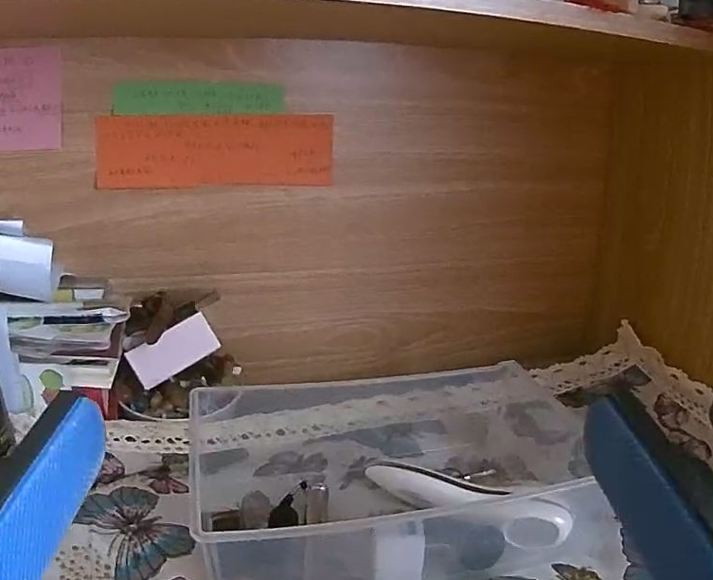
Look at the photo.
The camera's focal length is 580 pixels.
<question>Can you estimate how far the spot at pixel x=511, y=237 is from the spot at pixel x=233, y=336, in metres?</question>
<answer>~0.297 metres</answer>
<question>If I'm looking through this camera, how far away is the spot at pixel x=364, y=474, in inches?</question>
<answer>~17.0 inches</answer>
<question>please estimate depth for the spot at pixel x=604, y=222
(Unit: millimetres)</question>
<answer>~608 millimetres</answer>
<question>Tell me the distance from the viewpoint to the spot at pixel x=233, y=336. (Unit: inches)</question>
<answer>~20.7 inches</answer>
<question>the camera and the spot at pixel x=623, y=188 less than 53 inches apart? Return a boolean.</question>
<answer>True</answer>
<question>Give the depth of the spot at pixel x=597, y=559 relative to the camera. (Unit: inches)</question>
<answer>~13.2 inches</answer>
